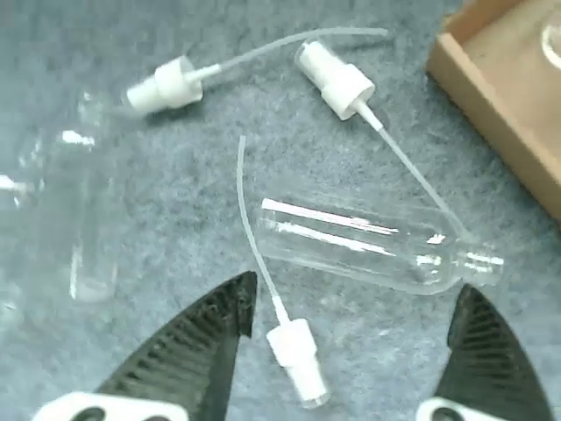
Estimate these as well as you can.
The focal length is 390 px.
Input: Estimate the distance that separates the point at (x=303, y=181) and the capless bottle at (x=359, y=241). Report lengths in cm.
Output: 4.5
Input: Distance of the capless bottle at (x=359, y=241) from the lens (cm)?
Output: 21.3
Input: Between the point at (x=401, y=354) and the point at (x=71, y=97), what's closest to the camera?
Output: point at (x=401, y=354)
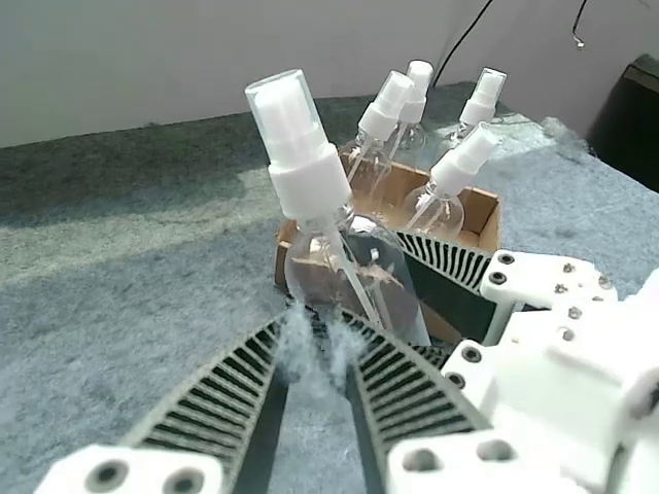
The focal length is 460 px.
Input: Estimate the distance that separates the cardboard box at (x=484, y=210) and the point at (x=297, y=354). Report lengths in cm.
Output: 34.4
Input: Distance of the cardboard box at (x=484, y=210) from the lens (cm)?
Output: 42.2
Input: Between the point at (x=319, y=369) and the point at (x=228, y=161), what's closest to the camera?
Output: point at (x=319, y=369)
